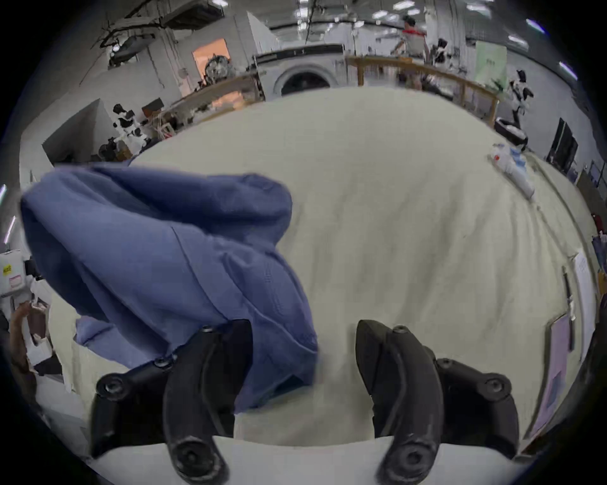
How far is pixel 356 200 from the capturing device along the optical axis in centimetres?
19.8

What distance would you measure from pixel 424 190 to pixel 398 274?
0.13m

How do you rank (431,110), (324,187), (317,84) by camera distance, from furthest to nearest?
(317,84) > (431,110) > (324,187)

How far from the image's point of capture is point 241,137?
1.200 feet

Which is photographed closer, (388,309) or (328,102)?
(388,309)

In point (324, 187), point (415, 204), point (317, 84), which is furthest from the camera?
point (317, 84)

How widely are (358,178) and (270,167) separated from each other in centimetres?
13.3

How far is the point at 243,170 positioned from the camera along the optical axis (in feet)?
0.88

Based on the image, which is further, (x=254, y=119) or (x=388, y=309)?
(x=254, y=119)

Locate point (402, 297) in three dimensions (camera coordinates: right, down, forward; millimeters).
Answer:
(85, 47, 134)

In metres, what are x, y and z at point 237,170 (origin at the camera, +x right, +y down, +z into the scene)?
(-0.112, -0.122, 0.276)

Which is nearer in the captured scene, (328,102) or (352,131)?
(352,131)

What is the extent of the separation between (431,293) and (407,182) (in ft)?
0.48

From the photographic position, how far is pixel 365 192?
0.20 m

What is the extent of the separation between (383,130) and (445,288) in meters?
0.32

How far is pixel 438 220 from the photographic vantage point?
164 mm

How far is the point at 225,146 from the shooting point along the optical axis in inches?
13.77

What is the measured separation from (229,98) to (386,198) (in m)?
2.05

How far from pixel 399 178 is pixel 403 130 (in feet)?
0.62

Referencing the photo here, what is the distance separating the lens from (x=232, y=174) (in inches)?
10.50

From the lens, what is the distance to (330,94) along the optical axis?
53.2 cm

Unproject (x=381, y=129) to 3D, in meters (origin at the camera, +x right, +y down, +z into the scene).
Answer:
(0.159, -0.232, 0.299)

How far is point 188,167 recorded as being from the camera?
12.96 inches
